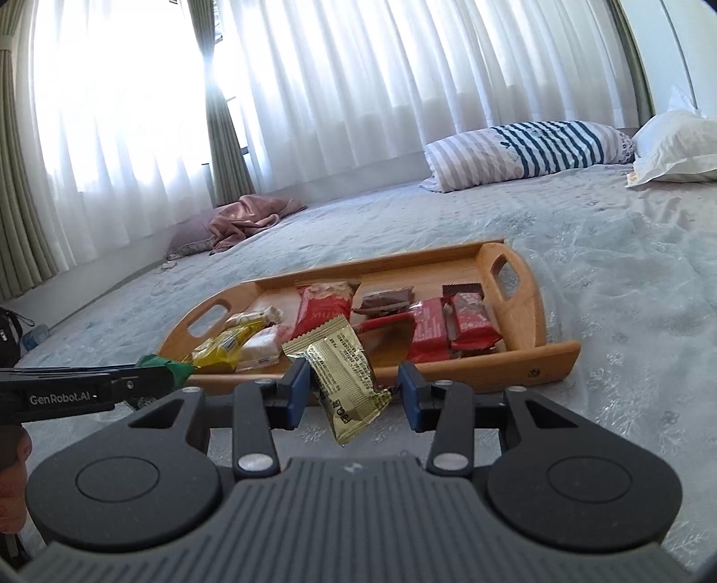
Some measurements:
Going straight from point [338, 378] to the gold packet at [344, 376] covers 0.3 centimetres.
The depth of the gold packet at [344, 376] is 13.7 centimetres.
Seen from the camera, point [453, 87] lies at a depth of 136.6 centimetres.
Point [430, 194] appears at a camera distance of 113.0 centimetres.
The estimated depth of point [344, 472] from the camera is 5.4 centimetres.
The camera's distance to point [338, 378] comes out to 13.5 centimetres.
